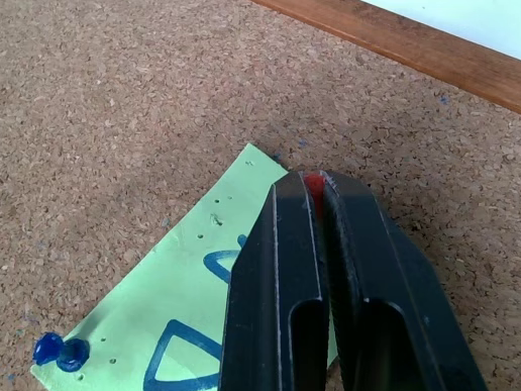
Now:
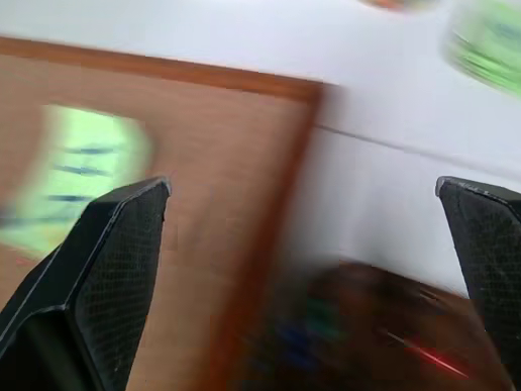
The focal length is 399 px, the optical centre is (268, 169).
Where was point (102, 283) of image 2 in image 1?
on the gripper
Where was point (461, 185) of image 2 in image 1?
on the gripper
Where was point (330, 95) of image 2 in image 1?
out of view
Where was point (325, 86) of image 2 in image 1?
out of view
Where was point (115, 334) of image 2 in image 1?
on the gripper
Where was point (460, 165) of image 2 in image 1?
out of view
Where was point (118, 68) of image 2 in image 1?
out of view
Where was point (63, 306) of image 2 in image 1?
on the gripper
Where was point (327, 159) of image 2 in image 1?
out of view
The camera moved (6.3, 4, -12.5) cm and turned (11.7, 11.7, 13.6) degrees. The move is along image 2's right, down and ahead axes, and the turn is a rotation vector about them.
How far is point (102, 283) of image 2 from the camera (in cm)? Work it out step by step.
Match in image 1: it moves with the camera, so can't triangulate
Estimated depth ≈ 6.5 cm
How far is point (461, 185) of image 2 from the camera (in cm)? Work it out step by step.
Match in image 1: it moves with the camera, so can't triangulate
Estimated depth ≈ 9.2 cm
